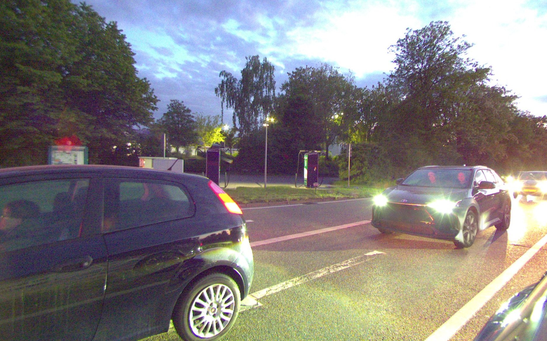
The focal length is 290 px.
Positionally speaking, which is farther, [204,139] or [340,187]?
[204,139]

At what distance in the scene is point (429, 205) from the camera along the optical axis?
5.57 meters

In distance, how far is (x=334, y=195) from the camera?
47.3 ft

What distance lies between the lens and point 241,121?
34.3m

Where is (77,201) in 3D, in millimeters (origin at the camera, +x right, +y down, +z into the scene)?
(-1370, 210, 2038)

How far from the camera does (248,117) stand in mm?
35957

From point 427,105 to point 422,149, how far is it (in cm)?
602

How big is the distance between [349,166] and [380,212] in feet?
59.3

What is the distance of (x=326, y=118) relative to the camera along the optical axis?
39.9 m

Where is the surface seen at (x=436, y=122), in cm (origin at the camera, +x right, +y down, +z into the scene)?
(1642, -465, 2949)

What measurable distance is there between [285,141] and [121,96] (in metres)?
21.3

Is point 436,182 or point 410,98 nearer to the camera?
point 436,182

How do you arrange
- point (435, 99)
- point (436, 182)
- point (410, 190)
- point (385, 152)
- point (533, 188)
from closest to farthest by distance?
point (410, 190) → point (436, 182) → point (533, 188) → point (385, 152) → point (435, 99)

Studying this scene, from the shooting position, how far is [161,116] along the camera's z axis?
150 ft

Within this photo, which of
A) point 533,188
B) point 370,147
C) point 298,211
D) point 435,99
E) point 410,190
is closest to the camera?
point 410,190

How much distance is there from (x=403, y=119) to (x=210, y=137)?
1866 inches

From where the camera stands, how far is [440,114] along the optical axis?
33.3 metres

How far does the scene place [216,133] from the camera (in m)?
70.0

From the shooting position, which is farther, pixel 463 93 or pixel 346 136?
pixel 346 136

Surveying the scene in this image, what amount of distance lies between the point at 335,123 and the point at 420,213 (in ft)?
133

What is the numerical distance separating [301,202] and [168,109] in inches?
1563

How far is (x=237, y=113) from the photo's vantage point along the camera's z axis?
119 feet

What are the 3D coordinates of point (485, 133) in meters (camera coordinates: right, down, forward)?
(29.21, -4.87, 40.27)
